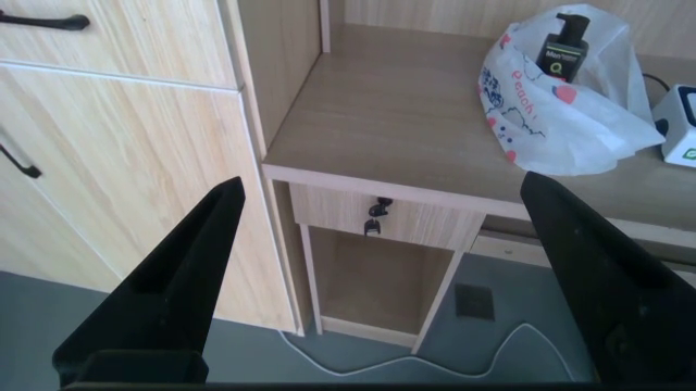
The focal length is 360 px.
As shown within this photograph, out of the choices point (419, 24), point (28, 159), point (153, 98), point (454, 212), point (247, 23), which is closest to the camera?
point (247, 23)

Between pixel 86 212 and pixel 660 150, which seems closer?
pixel 660 150

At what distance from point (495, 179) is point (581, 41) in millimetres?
248

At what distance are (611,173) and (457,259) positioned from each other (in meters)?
0.25

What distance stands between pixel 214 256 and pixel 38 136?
22.87 inches

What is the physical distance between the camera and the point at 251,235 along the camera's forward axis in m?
0.60

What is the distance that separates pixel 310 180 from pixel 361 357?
64.8 centimetres

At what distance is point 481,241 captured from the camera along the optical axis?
0.53 meters

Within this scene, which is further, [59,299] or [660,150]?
[59,299]

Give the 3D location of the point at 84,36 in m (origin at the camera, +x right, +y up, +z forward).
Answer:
(-0.280, 0.177, 0.377)

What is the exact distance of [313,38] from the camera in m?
0.60

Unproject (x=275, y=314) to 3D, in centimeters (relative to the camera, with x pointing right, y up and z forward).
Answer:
(-16.8, -26.2, 83.4)

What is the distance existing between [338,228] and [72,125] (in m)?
0.40

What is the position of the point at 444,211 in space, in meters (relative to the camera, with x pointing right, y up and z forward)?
(0.132, -0.012, 0.489)

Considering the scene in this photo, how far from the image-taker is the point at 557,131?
439mm

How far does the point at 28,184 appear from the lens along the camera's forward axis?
0.61m

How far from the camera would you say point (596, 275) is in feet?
0.30

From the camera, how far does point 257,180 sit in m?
0.50

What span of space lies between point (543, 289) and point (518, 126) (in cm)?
78.6

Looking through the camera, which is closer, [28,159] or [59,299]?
[28,159]

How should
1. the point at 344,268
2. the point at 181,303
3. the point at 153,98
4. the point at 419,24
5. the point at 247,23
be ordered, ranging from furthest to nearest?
the point at 344,268 → the point at 419,24 → the point at 153,98 → the point at 247,23 → the point at 181,303

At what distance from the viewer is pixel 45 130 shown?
1.637 feet

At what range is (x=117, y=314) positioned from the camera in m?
0.08
